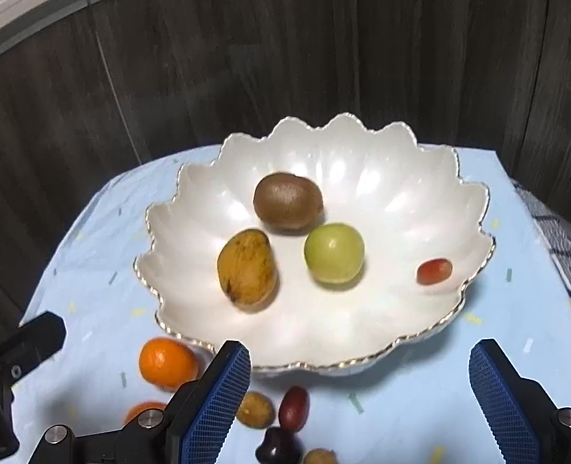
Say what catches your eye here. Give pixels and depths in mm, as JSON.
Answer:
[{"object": "dark plum", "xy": [279, 449], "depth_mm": 190}, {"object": "white scalloped bowl", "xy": [401, 313], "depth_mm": 249}, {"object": "red grape", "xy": [434, 270], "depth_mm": 251}, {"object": "mango", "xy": [247, 268], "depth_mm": 272}, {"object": "kiwi", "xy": [288, 203], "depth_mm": 315}, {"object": "red date", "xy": [294, 408], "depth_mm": 215}]

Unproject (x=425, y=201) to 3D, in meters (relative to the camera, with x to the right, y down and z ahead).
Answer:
(0.127, -0.029, 0.311)

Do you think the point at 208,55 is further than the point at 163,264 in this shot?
Yes

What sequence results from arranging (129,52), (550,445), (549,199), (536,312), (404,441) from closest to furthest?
(550,445) < (404,441) < (536,312) < (549,199) < (129,52)

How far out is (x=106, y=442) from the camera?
0.234 feet

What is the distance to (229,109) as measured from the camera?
0.603 m

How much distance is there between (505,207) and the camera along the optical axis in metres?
0.313

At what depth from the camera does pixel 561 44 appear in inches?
10.09

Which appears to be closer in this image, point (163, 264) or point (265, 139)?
point (163, 264)

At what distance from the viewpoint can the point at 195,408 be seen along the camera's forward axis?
8.1 centimetres

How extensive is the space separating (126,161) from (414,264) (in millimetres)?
502

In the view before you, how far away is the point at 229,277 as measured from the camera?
0.895 ft

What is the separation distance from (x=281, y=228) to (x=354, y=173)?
10.0cm

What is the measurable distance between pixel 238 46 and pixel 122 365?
0.493m

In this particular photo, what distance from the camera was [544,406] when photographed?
6.2 cm

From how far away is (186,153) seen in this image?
0.508m

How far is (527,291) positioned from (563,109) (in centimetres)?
22.0

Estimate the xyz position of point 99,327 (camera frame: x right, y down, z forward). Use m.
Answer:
(-0.184, 0.087, 0.308)
